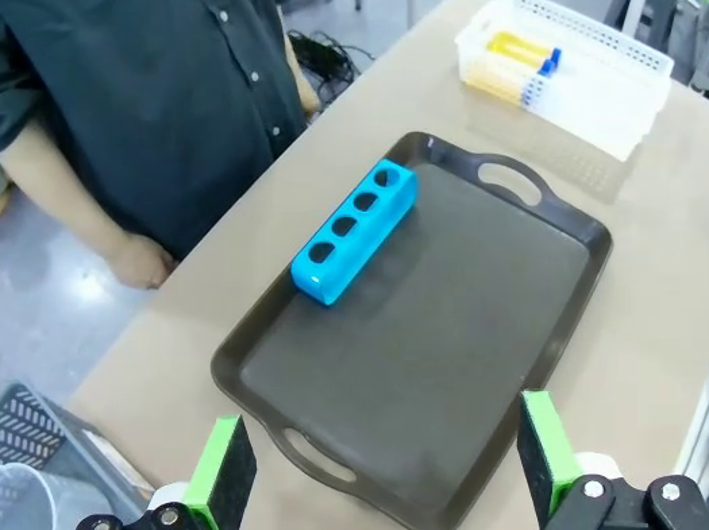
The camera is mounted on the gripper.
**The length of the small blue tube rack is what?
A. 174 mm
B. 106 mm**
A.

